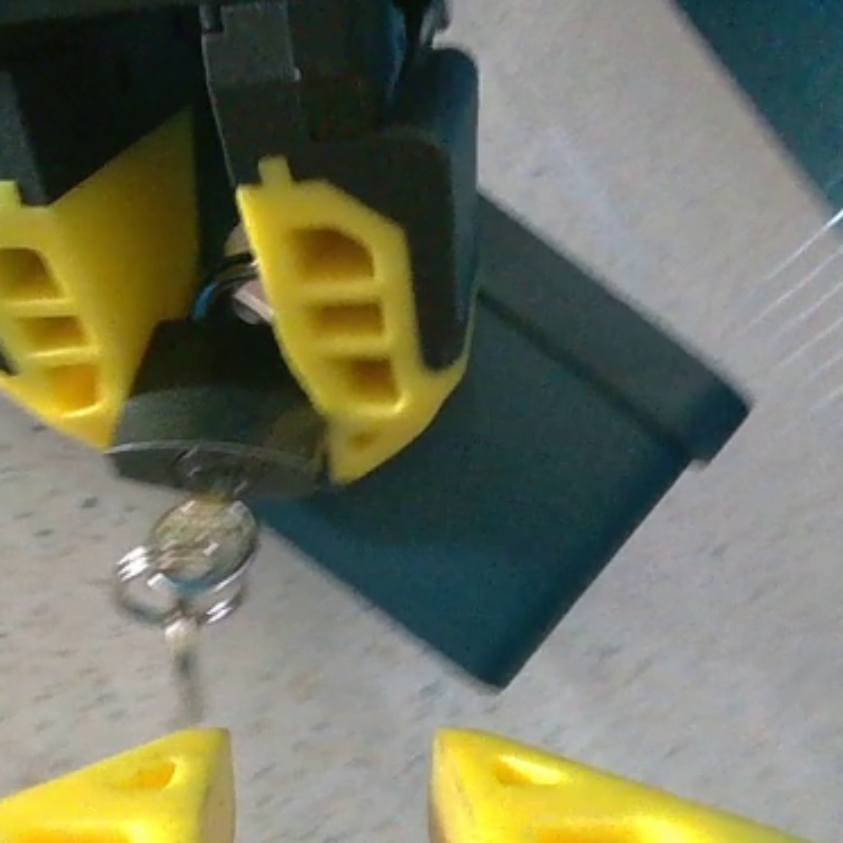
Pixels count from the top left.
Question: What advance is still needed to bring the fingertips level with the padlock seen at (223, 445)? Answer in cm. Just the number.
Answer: 4.9

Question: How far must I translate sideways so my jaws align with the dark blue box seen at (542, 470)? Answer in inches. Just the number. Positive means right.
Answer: 1.6

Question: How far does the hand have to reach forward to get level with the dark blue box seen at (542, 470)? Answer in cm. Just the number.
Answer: 7.8

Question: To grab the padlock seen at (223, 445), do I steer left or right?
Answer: left

